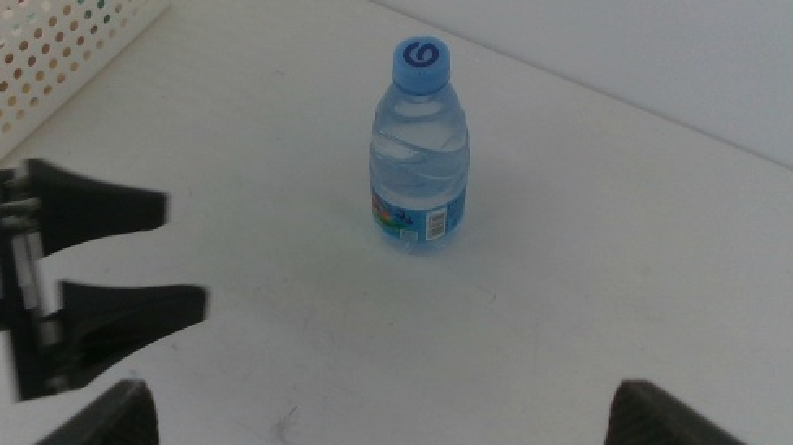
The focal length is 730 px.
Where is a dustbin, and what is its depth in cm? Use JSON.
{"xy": [15, 46], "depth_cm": 54.1}
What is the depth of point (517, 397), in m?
0.46
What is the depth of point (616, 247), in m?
0.52
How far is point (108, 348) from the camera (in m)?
0.33
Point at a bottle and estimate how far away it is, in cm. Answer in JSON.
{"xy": [421, 153], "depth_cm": 43.0}
